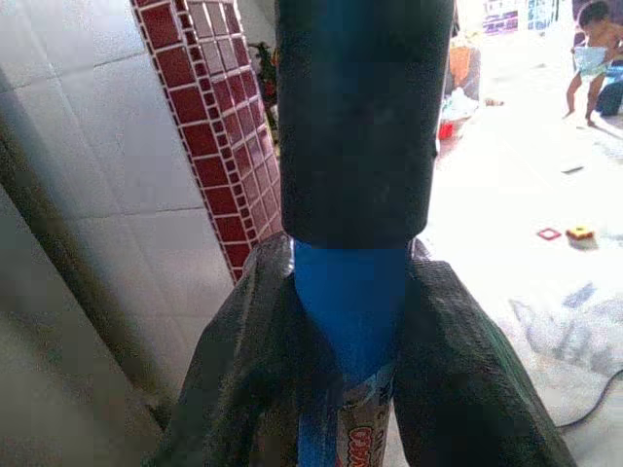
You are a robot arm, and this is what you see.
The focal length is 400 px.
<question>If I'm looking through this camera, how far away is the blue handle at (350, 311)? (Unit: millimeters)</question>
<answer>The range from the camera to the blue handle at (350, 311) is 65 millimeters.</answer>
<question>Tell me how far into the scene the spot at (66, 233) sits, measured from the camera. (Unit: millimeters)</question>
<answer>The camera sees the spot at (66, 233) at a depth of 783 millimeters.</answer>
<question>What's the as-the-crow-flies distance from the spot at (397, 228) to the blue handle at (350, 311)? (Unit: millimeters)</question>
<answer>The straight-line distance between the spot at (397, 228) and the blue handle at (350, 311) is 16 millimeters.</answer>
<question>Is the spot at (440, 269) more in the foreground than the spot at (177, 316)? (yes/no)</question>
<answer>Yes.</answer>
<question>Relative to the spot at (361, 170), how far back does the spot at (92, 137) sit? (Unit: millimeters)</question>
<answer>The camera's distance to the spot at (92, 137) is greater than its distance to the spot at (361, 170) by 585 millimeters.</answer>
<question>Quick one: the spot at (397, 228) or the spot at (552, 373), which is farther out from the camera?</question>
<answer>From the camera's viewpoint, the farther of the spot at (552, 373) and the spot at (397, 228) is the spot at (552, 373).</answer>
